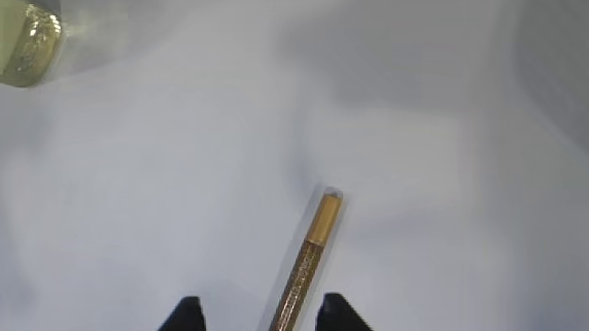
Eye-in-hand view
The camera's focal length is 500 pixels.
To be level with the gold pen seen at [304, 269], the gripper must still advance 17.5 cm.
